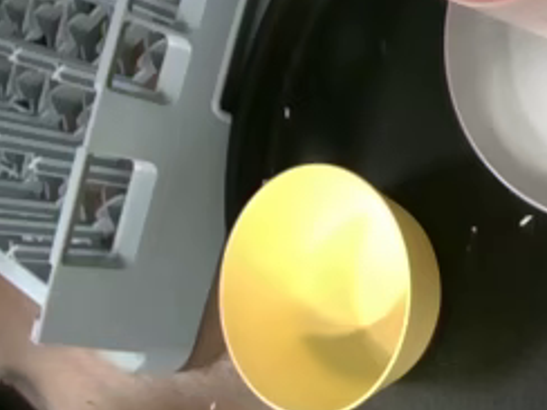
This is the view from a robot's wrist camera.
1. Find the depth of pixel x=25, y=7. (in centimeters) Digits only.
64.4
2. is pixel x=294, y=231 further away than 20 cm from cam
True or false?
true
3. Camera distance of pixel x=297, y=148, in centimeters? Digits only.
42.9
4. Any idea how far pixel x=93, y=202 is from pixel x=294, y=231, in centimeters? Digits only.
11.1
